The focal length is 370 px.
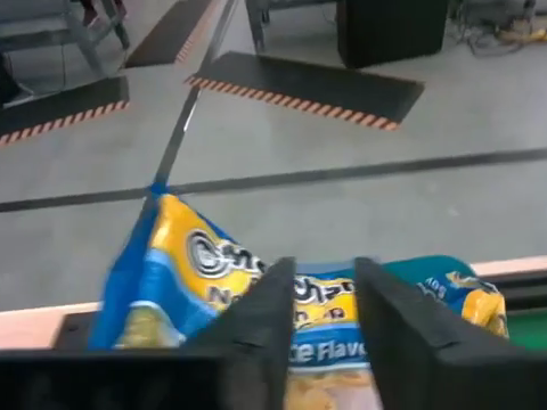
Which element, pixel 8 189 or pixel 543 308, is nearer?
pixel 543 308

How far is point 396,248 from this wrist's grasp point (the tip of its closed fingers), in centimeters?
125.7

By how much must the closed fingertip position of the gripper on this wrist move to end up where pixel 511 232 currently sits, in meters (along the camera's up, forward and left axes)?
(-0.078, 1.145, -0.823)

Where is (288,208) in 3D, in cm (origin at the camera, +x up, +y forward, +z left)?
(-1.7, 151.2, -6.4)

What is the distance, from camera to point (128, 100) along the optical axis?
8.003ft

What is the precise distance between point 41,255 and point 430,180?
1.639 metres

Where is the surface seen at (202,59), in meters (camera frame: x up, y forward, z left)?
(1.055, 2.712, 0.515)

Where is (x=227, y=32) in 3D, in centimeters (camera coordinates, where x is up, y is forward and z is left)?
(140.1, 301.9, 37.2)

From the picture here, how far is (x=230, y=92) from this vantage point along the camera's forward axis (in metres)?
2.292

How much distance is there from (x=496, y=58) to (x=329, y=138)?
3.968ft

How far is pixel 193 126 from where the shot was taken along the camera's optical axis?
2083 millimetres

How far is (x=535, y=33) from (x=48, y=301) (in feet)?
9.945

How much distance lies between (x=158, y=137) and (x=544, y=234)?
1848 mm

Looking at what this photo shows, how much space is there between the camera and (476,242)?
1250 mm

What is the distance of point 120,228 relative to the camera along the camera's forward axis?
1600 millimetres

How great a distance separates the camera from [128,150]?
2.018 m

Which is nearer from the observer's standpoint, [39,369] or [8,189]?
[39,369]

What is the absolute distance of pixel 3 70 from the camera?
2.724 m

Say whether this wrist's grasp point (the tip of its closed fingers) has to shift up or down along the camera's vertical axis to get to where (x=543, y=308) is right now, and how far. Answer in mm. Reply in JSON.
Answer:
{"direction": "down", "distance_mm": 50}

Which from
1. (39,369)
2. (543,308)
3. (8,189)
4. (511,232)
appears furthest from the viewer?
(8,189)

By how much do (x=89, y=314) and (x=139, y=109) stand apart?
2.265 meters

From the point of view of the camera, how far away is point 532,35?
7.433 ft

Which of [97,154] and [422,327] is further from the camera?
[97,154]

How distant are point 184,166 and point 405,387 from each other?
1840 mm

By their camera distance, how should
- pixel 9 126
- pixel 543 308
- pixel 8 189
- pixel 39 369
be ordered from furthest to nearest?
pixel 9 126
pixel 8 189
pixel 543 308
pixel 39 369

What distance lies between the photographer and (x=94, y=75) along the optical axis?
2.799 meters

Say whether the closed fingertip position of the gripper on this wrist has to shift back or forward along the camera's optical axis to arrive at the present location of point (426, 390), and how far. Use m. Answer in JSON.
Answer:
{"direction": "back", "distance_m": 0.048}
